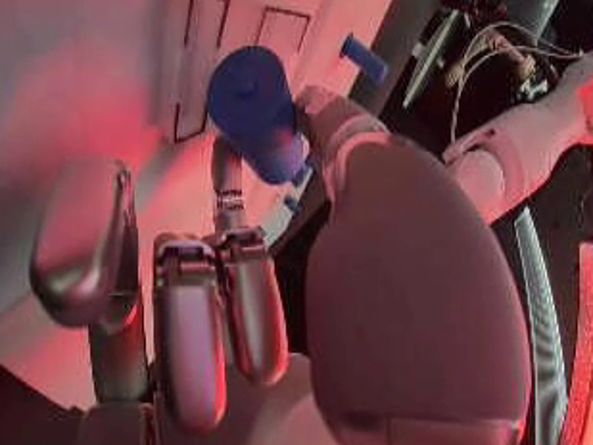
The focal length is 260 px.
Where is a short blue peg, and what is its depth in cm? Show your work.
Position in the image: (363, 58)
Opposite edges: (344, 41), (384, 77)
Size in pixels = sqrt((384 - 344)**2 + (77 - 41)**2) = 54 px
Real size ~ 4.3 cm
Depth = focal length * real size / size in pixels = 260 * 4.3 / 54 = 20.7 cm
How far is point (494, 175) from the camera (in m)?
0.283
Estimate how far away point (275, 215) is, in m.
0.364
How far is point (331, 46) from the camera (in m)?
0.201
